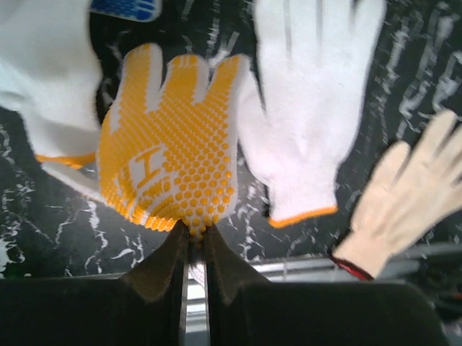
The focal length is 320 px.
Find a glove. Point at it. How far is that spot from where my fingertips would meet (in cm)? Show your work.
Where the fingertips would meet: at (196, 226), depth: about 14.9 cm
Glove: at (296, 142), depth: about 30.5 cm
Forward = object depth - fingertip depth = 30.5 - 14.9 = 15.6 cm
Right of the fingertips: about 9.6 cm
Down from the fingertips: about -6.2 cm
Total distance = sqrt(forward^2 + right^2 + down^2) = sqrt(15.6^2 + 9.6^2 + (-6.2)^2) = 19.3 cm
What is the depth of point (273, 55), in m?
0.269
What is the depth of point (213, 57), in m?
0.266
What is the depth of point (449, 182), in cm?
36.9
